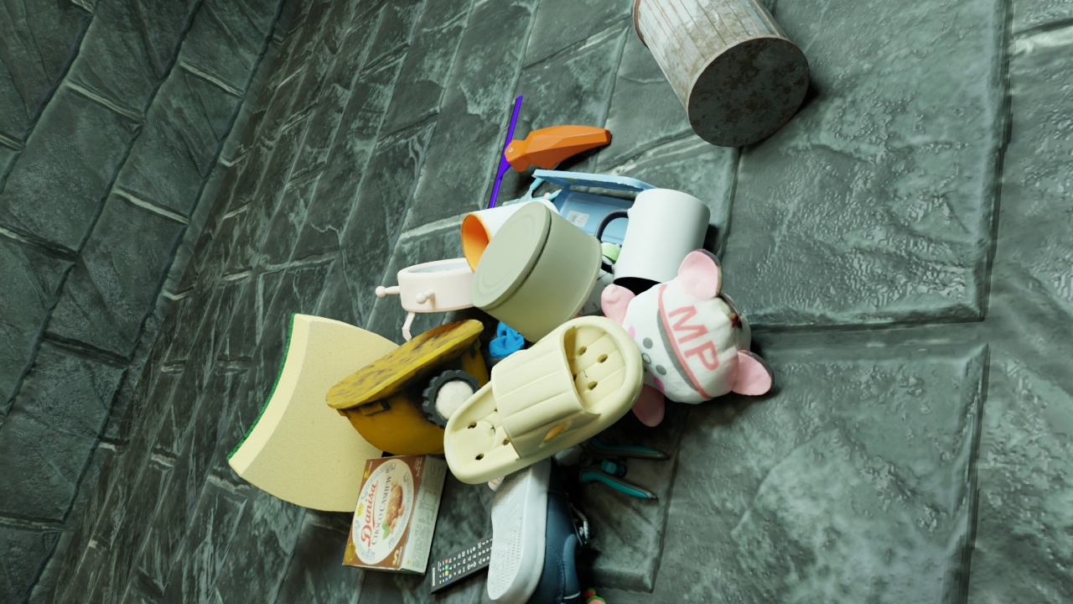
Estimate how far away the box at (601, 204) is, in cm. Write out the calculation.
Opposite edges: (533, 173), (627, 222)
Real span across the line of sight ≈ 12.7 cm
Apparent span = √((627 − 533)² + (222 − 173)²) = 106 px
Focal length ≈ 770 px
Distance from the camera = focal length × real span / apparent span = 770 × 12.7 / 106 = 92.3 cm
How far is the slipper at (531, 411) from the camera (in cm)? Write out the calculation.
Opposite edges: (445, 458), (637, 346)
Real span across the line of sight ≈ 21.1 cm
Apparent span = √((637 − 445)² + (458 − 346)²) = 222 px
Distance from the camera = focal length × real span / apparent span = 770 × 21.1 / 222 = 73.2 cm
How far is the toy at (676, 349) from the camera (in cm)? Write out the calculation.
Opposite edges: (695, 250), (738, 394)
Real span across the line of sight ≈ 14.3 cm
Apparent span = √((738 − 695)² + (394 − 250)²) = 150 px
Distance from the camera = focal length × real span / apparent span = 770 × 14.3 / 150 = 73.4 cm
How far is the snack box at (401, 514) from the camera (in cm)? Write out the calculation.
Opposite edges: (407, 455), (383, 570)
Real span across the line of sight ≈ 15.2 cm
Apparent span = √((407 − 383)² + (570 − 455)²) = 117 px
Distance from the camera = focal length × real span / apparent span = 770 × 15.2 / 117 = 100.0 cm
